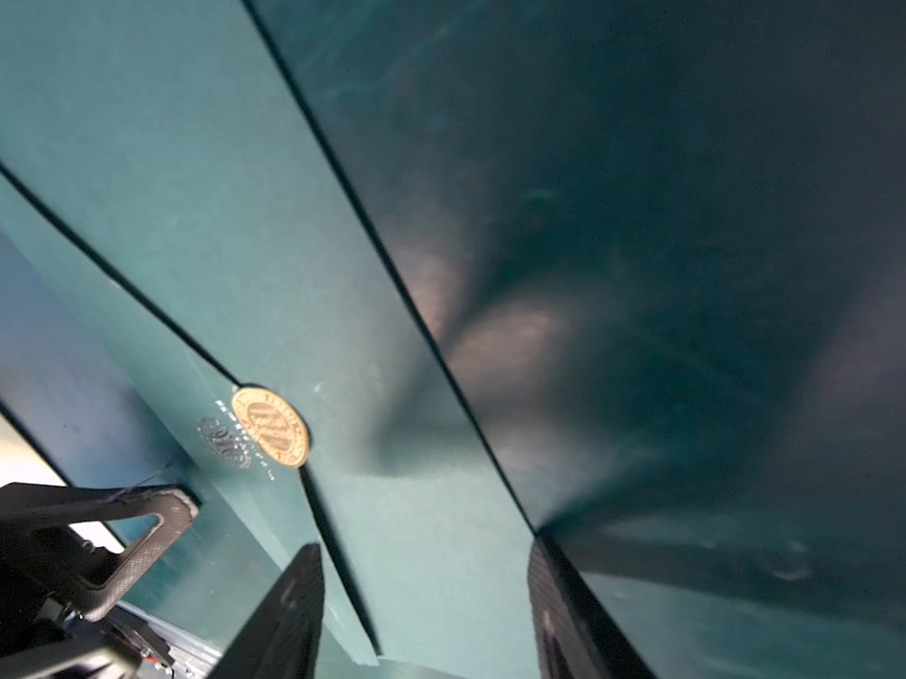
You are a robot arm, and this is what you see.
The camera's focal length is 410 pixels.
[request] do i go right to grab the gold seal located at 272,422? (Y/N)
[reply] N.
[request] Determine the axial distance between the fingertips and the gold seal located at 272,422. No need to be exact.
[reply] 28 mm.
[request] camera view, up or down, to get the fingers pointed at the gold seal located at 272,422
[reply] Up.
